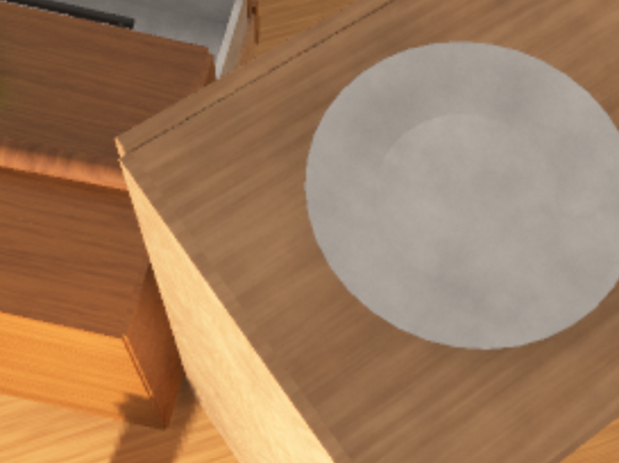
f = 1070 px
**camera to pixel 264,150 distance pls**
688 millimeters.

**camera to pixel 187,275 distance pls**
712 millimeters.

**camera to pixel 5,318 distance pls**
913 millimeters.

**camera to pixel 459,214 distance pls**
670 millimeters.

